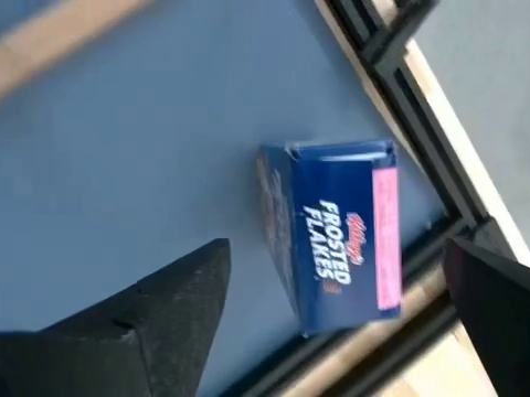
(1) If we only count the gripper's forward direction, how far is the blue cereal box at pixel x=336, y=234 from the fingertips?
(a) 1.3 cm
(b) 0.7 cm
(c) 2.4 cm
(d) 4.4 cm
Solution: (c)
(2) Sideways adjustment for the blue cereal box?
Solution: 0.1 cm to the left
